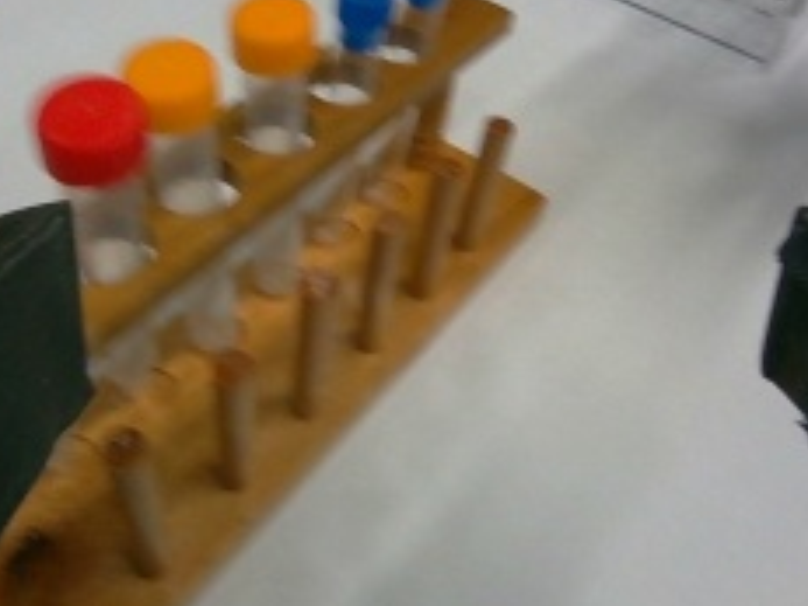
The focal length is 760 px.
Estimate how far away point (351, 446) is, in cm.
24.0
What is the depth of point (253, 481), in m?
0.212
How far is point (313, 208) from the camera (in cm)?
27.5
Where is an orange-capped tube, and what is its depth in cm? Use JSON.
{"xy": [169, 75], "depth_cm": 16.1}
